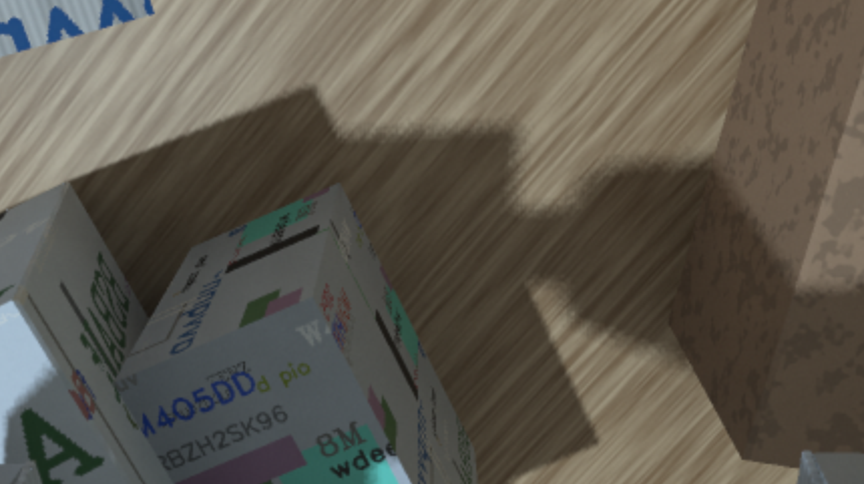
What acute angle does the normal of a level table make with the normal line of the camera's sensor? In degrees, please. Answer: 21
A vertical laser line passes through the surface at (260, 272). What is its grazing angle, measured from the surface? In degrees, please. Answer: 0
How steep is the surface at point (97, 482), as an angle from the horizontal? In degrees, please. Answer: 15
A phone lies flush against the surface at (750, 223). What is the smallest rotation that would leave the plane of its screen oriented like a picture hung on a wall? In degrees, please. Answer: 0
